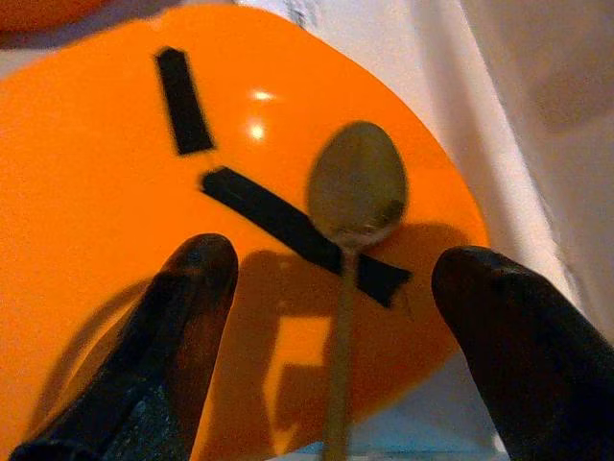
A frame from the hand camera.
Q1. What depth would a depth sensor at the camera report for the orange plate located at 97,212? Round it. Tell me briefly.
A1. Its depth is about 15 centimetres.

Q2. For this image, determine the depth of the spot at 60,294. Round it. Tell me briefly.
A2. The spot at 60,294 sits about 13 centimetres away.

Q3. the depth at the metal spoon located at 352,226? Round it. Tell me briefly.
A3. 14 centimetres or so.

Q4. Tell me the distance from the viewpoint to the spot at 293,201. Round it. Tell me briefly.
A4. About 16 centimetres from the camera.

Q5. From where this photo was taken, how far away is the spot at 518,308? Round it. Tell me briefly.
A5. Estimated at 7 centimetres.

Q6. What's the depth of the spot at 427,214 in this frame? Round it. Tell me briefly.
A6. That's 15 centimetres.

Q7. Has the spot at 318,319 got more than 6.5 centimetres of space between it and the camera?
A7. Yes

